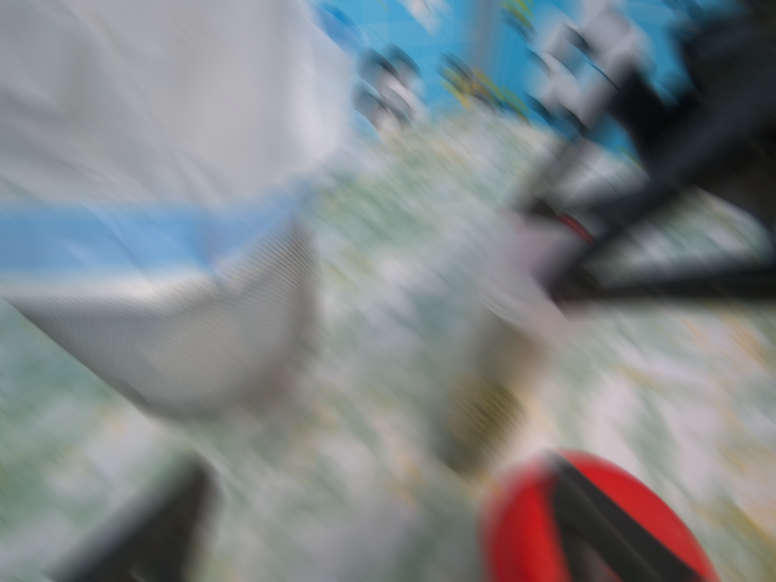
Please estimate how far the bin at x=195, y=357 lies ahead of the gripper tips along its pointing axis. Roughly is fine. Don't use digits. Twelve centimetres
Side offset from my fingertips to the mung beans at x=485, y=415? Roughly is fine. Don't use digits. Right: seven centimetres
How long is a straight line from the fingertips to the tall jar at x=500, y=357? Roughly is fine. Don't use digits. Nine centimetres
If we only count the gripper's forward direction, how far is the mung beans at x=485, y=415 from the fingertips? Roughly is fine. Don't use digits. Eight centimetres
